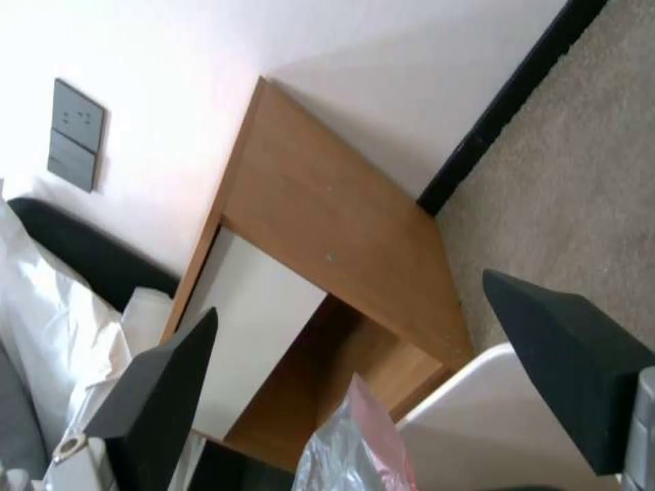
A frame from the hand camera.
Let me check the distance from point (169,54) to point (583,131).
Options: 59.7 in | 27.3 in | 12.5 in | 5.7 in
27.3 in
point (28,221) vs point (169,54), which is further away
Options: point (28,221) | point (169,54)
point (28,221)
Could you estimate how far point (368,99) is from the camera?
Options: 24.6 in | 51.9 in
24.6 in
